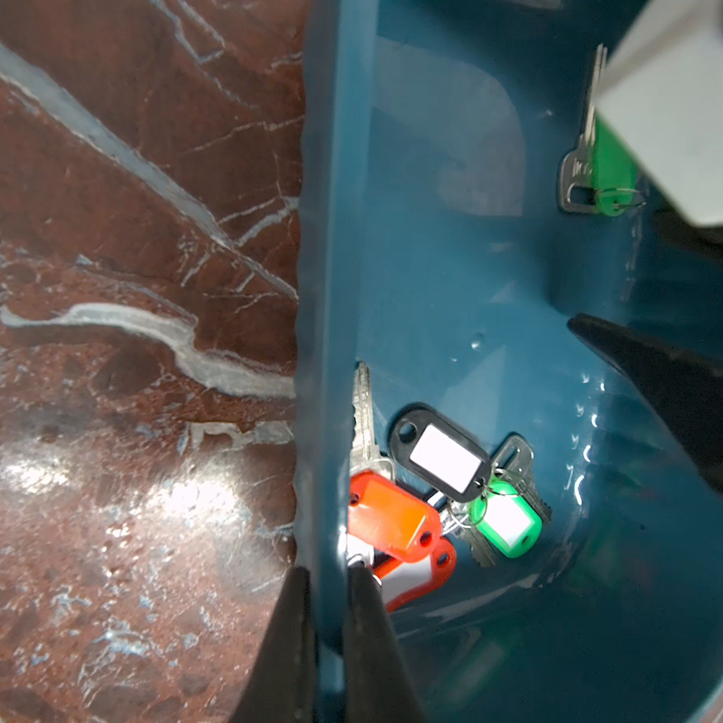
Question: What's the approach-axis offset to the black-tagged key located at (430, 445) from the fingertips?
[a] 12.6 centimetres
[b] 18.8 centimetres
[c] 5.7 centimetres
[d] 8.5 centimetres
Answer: [c]

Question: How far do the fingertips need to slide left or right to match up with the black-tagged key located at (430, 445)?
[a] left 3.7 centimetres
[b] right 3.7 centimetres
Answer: [b]

